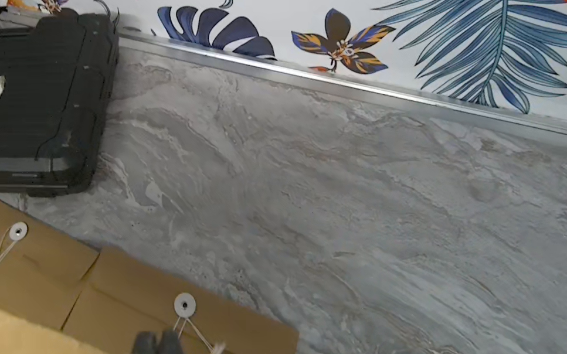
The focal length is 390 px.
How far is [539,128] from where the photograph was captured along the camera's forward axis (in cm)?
62.3

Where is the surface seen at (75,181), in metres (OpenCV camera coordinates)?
(-0.263, 0.009, 0.457)

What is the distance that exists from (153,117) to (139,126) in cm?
2.4

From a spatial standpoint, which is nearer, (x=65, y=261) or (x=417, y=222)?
(x=65, y=261)

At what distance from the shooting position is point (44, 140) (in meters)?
0.436

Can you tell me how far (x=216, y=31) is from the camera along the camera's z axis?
2.083ft

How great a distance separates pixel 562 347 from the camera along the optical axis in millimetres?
493

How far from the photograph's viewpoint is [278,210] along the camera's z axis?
52.0cm

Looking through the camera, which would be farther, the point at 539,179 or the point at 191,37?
the point at 191,37

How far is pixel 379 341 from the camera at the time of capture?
0.468 m

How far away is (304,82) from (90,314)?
16.88 inches

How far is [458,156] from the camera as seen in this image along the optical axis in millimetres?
585

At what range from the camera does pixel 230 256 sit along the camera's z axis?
48.5 centimetres

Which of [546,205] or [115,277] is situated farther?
[546,205]

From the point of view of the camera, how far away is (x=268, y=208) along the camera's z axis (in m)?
0.519

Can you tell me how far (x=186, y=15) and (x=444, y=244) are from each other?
1.511 ft

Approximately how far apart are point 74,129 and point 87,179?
2.57 inches

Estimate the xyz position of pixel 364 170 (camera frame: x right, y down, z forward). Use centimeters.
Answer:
(9.4, -1.1, 56.2)

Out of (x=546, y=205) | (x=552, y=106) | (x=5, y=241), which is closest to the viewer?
(x=5, y=241)

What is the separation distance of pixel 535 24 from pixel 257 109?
32.1cm

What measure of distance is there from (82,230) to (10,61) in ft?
0.885

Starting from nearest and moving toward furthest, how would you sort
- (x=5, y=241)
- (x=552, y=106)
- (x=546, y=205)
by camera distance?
(x=5, y=241), (x=546, y=205), (x=552, y=106)

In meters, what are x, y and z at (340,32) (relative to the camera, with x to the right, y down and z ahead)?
(0.075, -0.193, 0.593)
